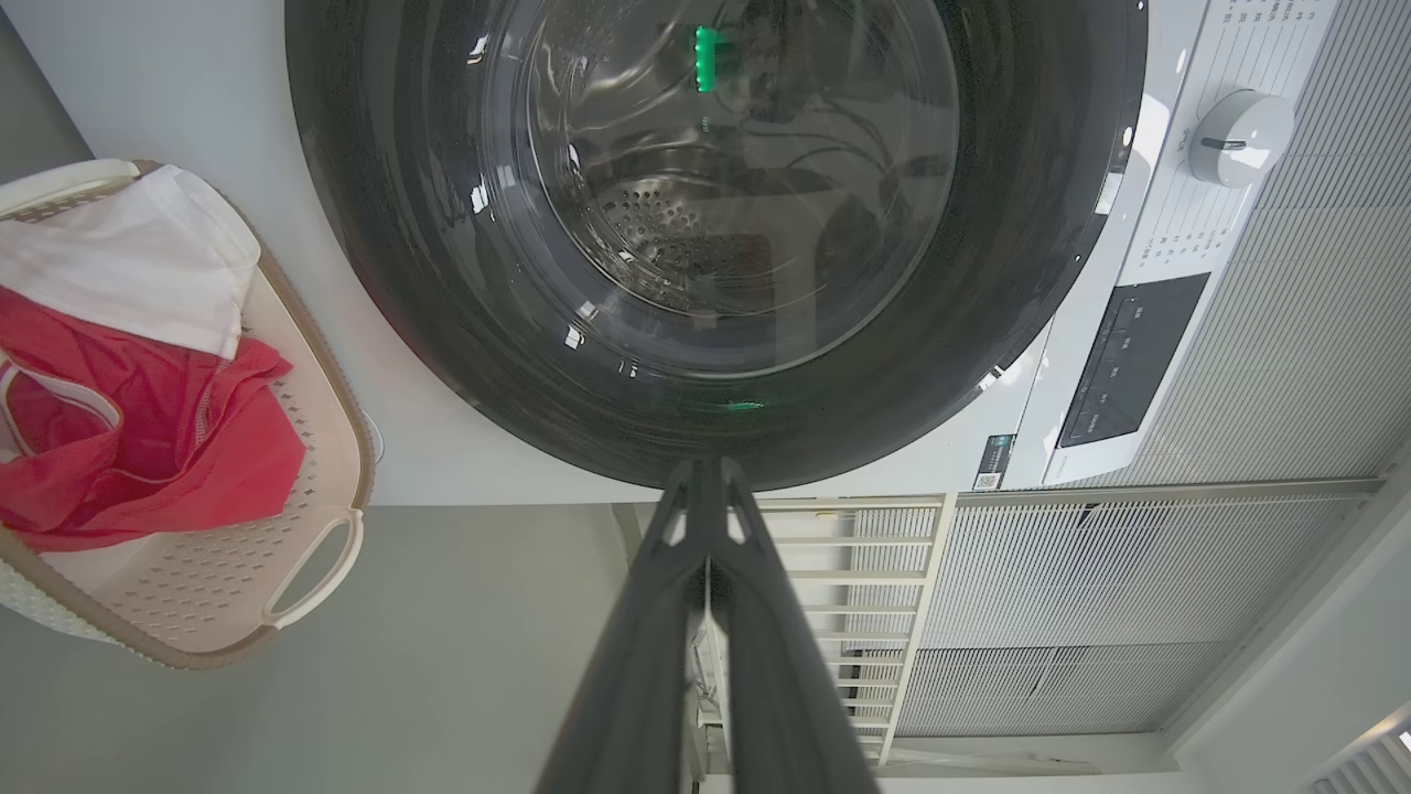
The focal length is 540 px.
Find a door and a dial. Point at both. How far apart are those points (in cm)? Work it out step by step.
Door: pixel (441, 331), depth ~ 40.1 cm
Dial: pixel (1240, 121), depth ~ 31.4 cm
Gap across the image ~ 54.3 cm
Depth gap = 40.1 - 31.4 = 8.7 cm
Total distance = sqrt(gap across the image**2 + depth gap**2) = sqrt(54.3**2 + 8.7**2) = 55.0 cm
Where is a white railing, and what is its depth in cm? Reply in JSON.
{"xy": [882, 575], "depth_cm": 209.6}
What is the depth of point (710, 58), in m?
0.356
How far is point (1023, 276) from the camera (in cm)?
35.0
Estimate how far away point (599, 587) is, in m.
1.603
